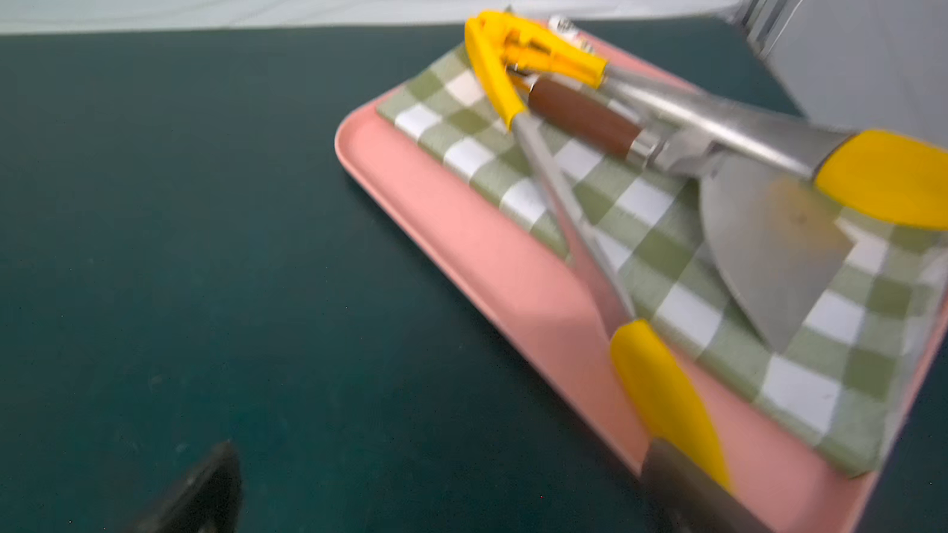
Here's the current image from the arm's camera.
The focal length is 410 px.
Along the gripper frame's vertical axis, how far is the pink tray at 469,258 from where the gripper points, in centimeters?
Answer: It's 2.2 centimeters down in the gripper's frame.
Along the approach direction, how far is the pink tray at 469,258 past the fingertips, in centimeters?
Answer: Still 13.2 centimeters.
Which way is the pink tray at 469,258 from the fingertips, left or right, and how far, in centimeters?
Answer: Maybe 1.8 centimeters to the right.
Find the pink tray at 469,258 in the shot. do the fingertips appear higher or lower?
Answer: In the shot, the fingertips appear lower than the pink tray at 469,258.
